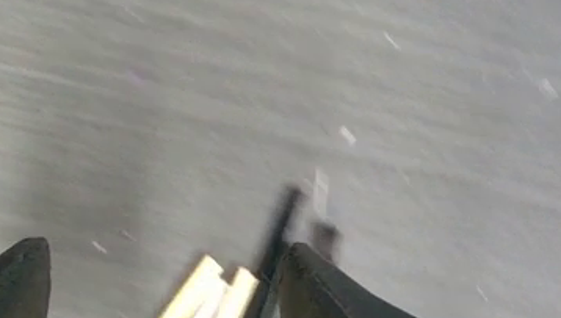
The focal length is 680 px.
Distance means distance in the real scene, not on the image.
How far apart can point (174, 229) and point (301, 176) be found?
52mm

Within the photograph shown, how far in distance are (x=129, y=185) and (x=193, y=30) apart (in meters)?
0.063

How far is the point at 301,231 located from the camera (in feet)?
0.849

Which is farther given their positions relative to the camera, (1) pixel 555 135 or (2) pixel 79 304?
(1) pixel 555 135

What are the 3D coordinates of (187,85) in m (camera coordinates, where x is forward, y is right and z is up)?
(0.251, -0.035, 0.027)

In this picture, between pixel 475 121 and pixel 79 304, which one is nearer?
pixel 79 304

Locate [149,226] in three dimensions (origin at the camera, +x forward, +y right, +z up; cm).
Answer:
(24.3, -4.8, -2.5)

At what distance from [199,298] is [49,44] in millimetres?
108

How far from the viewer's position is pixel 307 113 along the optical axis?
0.862ft

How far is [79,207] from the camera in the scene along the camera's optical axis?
0.777 feet

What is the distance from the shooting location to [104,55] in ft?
0.799

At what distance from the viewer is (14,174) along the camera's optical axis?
0.759 feet

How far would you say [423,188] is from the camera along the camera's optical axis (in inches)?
10.75

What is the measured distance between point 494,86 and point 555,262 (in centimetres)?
7.3

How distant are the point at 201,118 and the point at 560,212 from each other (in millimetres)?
148

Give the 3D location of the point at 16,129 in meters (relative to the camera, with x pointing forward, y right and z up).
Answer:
(0.233, -0.095, 0.011)

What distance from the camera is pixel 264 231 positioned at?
255 mm

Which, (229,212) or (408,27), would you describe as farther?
(408,27)

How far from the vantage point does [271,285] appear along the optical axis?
0.833ft

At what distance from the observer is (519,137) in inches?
11.24

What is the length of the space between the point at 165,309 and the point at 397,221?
0.095 meters
